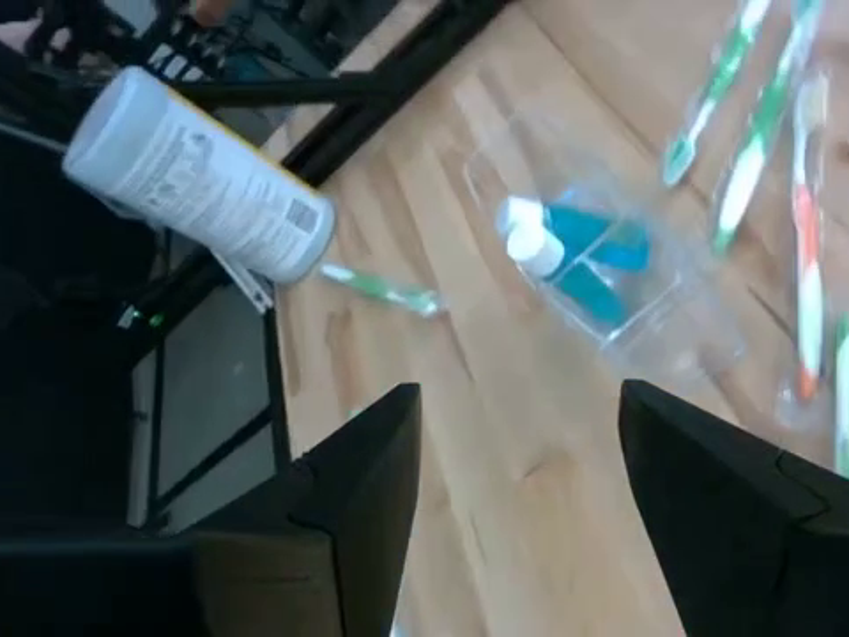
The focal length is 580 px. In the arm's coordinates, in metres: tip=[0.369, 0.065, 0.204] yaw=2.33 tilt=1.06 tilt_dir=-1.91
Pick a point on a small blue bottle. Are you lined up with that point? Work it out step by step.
Small blue bottle: at (536, 248)
Where the gripper would land if it went straight down: (799, 549)
Error right in the image: about -0.063 m
Error up in the image: about 0.134 m
Image right, in the arm's axes = (cos(yaw), sin(yaw)) = (cos(2.33), sin(2.33)) = (-0.688, 0.725)
Image up, in the arm's axes = (-sin(yaw), cos(yaw)) = (-0.725, -0.688)
Move = error right * image right + error up * image up = -0.063 * (-0.688, 0.725) + 0.134 * (-0.725, -0.688) = (-0.054, -0.138) m
Target = tip + move = (0.369, 0.065) + (-0.054, -0.138) = (0.315, -0.073) m
Distance to move = sqrt((-0.054)^2 + (-0.138)^2) = 0.148 m
Lined up (within 0.02 m)? 0.148 >= 0.02, so no
